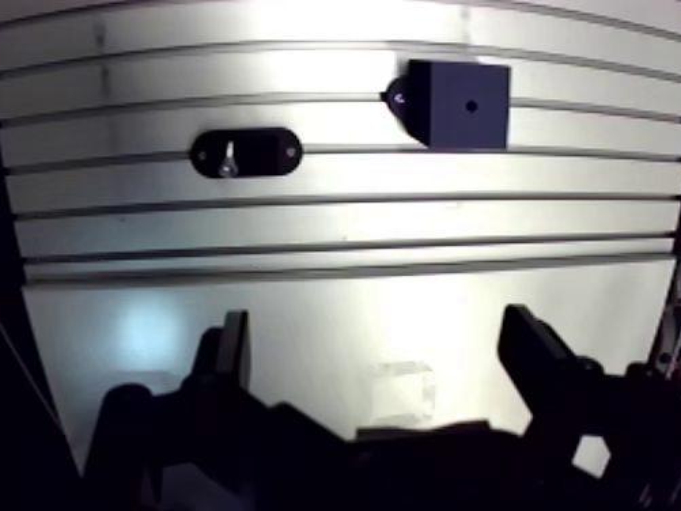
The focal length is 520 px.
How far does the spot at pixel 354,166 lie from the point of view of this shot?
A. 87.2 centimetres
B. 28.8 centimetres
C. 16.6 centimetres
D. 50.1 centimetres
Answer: D.
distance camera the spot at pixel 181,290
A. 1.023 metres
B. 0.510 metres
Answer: B.
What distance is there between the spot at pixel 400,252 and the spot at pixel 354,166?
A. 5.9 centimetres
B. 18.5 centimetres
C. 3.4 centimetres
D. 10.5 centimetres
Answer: D.
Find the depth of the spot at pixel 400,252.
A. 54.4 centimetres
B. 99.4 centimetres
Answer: A.
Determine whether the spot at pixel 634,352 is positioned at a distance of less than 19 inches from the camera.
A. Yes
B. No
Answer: B.
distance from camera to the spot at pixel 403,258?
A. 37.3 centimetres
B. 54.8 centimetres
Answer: B.
